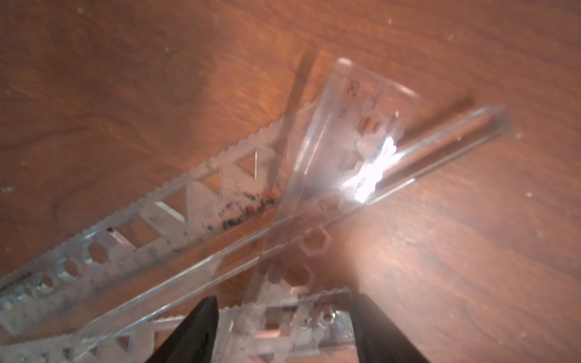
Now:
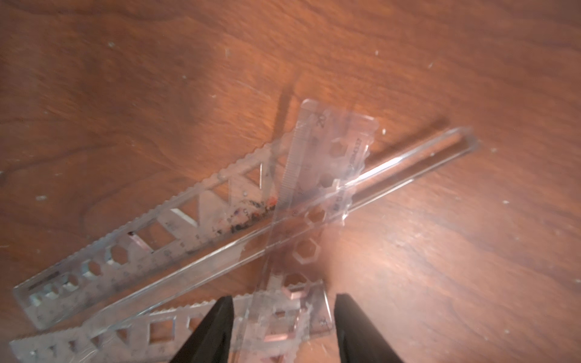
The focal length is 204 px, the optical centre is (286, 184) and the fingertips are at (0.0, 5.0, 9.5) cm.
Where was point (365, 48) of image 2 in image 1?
[376, 16]
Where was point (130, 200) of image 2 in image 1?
[108, 192]
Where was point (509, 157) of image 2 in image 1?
[536, 144]
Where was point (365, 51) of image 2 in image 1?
[376, 20]
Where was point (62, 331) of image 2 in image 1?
[48, 338]
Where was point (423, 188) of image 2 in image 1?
[438, 179]
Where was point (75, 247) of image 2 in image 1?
[48, 245]
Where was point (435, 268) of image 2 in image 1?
[448, 267]
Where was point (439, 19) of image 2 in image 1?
out of view
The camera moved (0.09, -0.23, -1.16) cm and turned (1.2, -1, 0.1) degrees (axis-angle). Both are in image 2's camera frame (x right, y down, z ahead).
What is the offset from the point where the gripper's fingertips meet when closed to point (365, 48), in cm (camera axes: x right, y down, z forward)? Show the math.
Same point in image 1: (376, 16)
Lens distortion: small
Without the rotation = (376, 16) rotated by (-1.2, 1, -0.1) degrees = (378, 22)
Parallax in y = 22 − 48 = -26 px
Pixels from centre = 22 − 184 = -162 px
Depth = (focal length × move down − pixels from centre × move ahead) / parallax = (204 × (-0.23) − (-162) × (-1.16)) / (-26) = (-46.92 − 187.92) / (-26) = -234.84 / (-26) = 9.0 cm
Right of the camera ≈ 3.5 cm
Down from the camera ≈ -5.7 cm
Offset = (right, down, depth) − fingertips = (3.5, -5.7, 9.0) − (0.0, 5.0, 9.5) = (3.5, -10.7, -0.5) cm
Between the fingers? no
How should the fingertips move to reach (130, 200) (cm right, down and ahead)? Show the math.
Same point in image 1: (108, 192)
Lens distortion: small
Without the rotation = (108, 192) rotated by (-1.2, 1, -0.1) degrees = (114, 196)
Parallax in x = 114 − 130 = -16 px
Pixels from centre = 114 − 286 = -172 px
Depth = (focal length × move right − pixels from centre × move ahead) / parallax = (204 × 0.09 − (-172) × (-1.16)) / (-16) = (18.36 − 199.52) / (-16) = -181.16 / (-16) = 11.3 cm
Right of the camera = (x − centre x) × depth / focal length = (130 − 286) × 11.3 / 204 = -8.6 cm
Down from the camera = (y − centre y) × depth / focal length = (200 − 184) × 11.3 / 204 = 0.9 cm
Offset = (right, down, depth) − fingertips = (-8.6, 0.9, 11.3) − (0.0, 5.0, 9.5) = (-8.6, -4.1, 1.8) cm
Between the fingers? no
